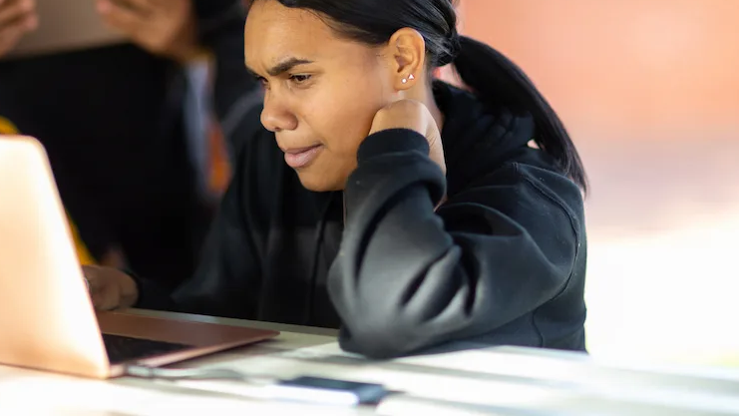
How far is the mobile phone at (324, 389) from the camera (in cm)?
272.0
